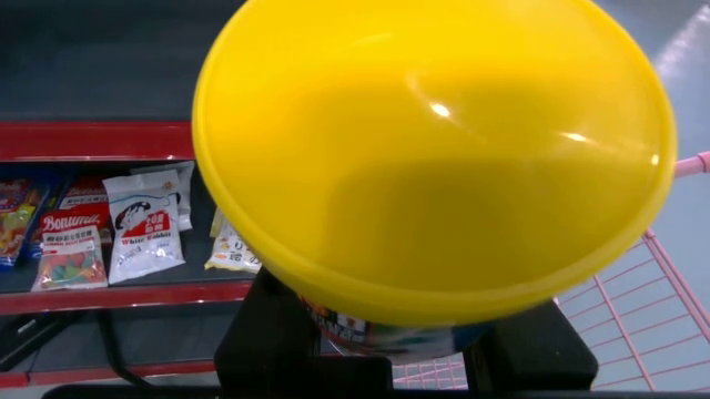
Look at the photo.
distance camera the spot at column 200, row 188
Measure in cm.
about 81.5 centimeters
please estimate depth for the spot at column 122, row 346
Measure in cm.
about 101.9 centimeters
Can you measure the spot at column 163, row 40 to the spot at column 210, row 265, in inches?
about 16.4 inches
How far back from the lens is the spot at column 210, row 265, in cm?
about 71.2 centimeters
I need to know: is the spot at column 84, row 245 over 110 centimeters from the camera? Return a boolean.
false
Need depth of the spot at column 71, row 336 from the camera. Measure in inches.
about 40.3 inches
